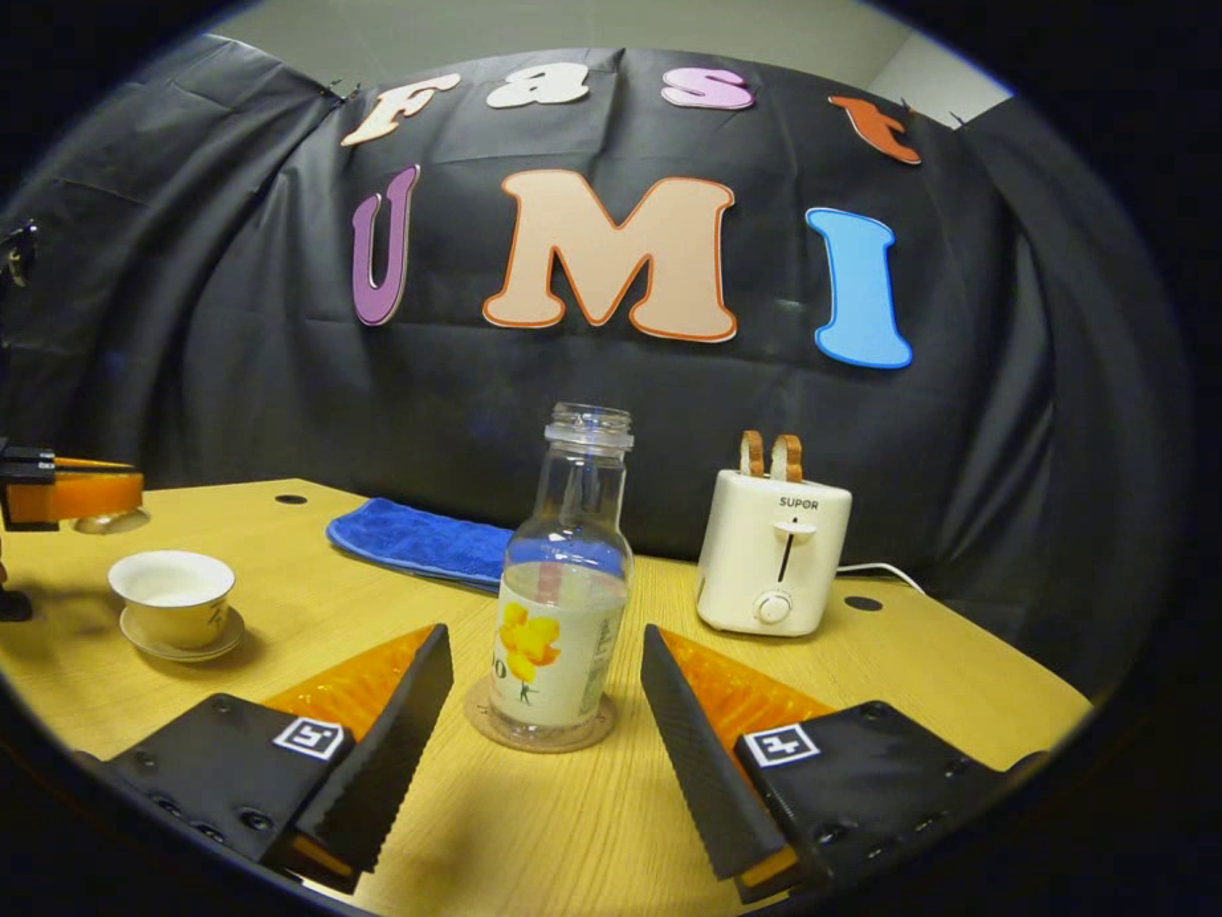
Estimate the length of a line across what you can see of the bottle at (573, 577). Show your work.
Real size ~ 5.3 cm
Opposite edges: (504, 567), (625, 586)
Size in the image = sqrt((625 - 504)**2 + (586 - 567)**2) = 122 px
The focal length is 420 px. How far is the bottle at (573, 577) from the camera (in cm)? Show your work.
Distance = focal length * real size / size in the image = 420 * 5.3 / 122 = 18.2 cm
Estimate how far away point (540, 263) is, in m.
0.590
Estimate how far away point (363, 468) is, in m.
0.722
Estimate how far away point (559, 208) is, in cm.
57.3
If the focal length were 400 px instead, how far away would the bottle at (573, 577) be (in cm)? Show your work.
Distance = focal length * real size / size in the image = 400 * 5.3 / 122 = 17.4 cm
